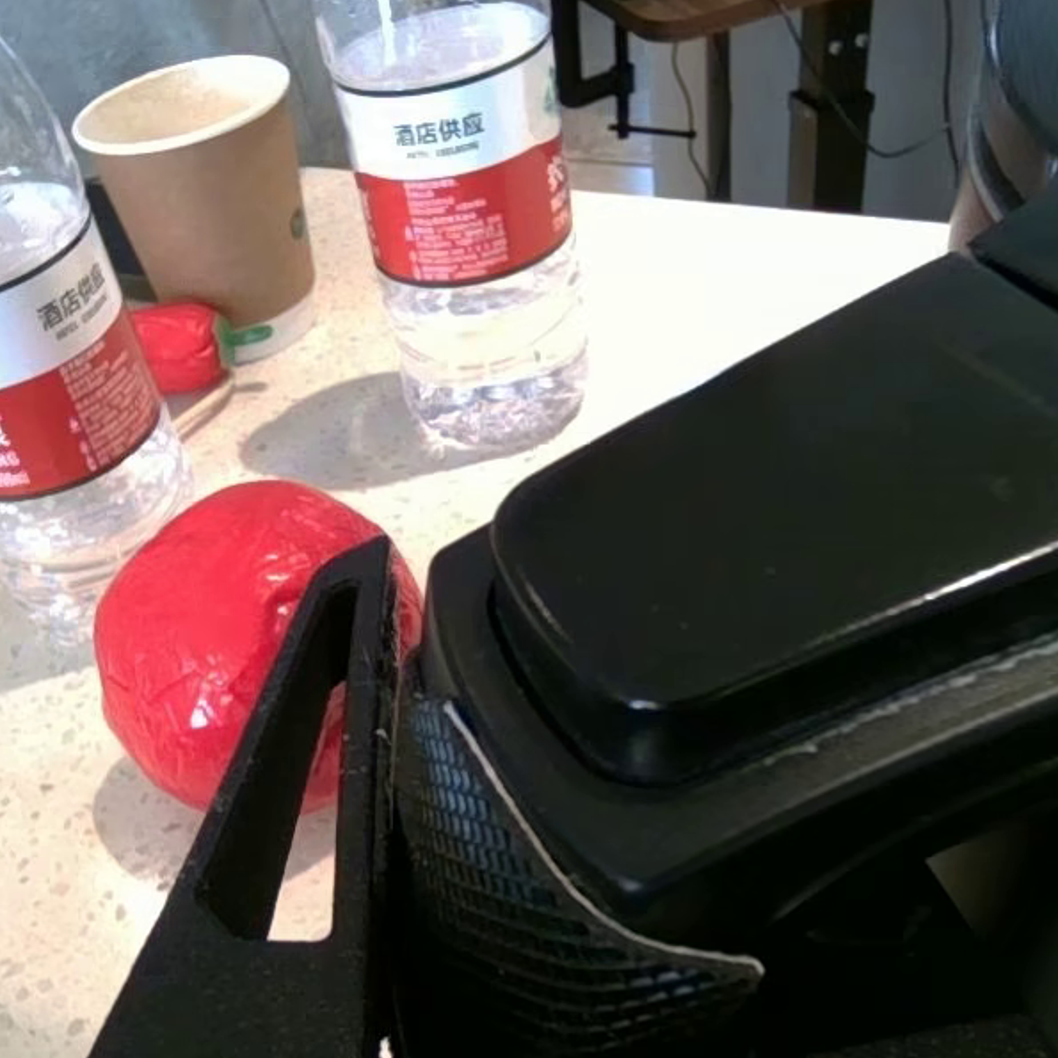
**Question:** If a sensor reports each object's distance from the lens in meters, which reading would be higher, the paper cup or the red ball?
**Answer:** The paper cup

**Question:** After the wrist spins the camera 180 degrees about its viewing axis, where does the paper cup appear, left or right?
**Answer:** Right

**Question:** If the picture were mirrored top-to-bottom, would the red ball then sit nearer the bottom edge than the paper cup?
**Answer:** No

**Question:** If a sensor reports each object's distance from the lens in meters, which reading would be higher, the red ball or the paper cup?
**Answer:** The paper cup

